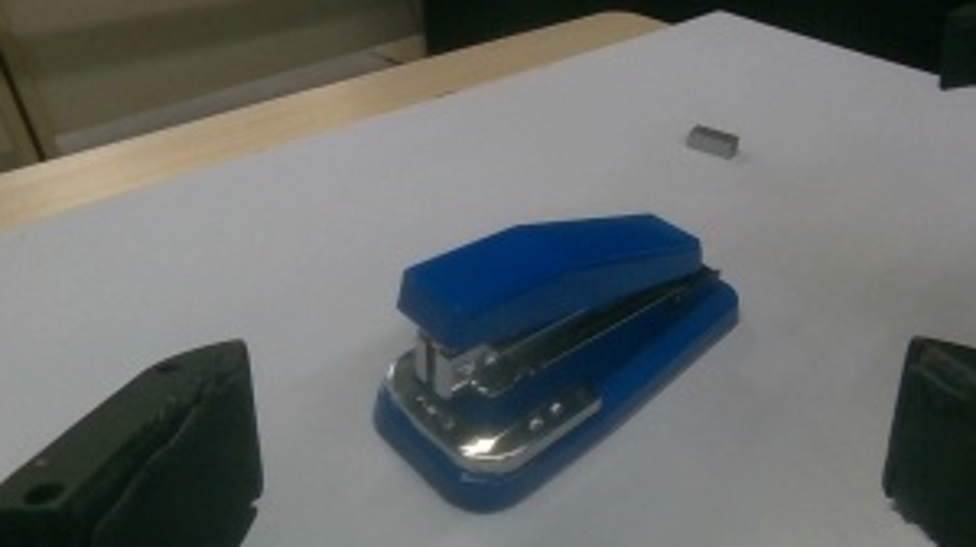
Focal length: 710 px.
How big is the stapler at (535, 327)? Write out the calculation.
Real size ≈ 11.3 cm
Edges: (394, 445), (662, 222)
Size in the image = √((662 - 394)² + (445 - 222)²) = 349 px
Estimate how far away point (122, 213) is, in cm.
30.0
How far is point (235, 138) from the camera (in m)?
0.41
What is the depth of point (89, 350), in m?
0.24
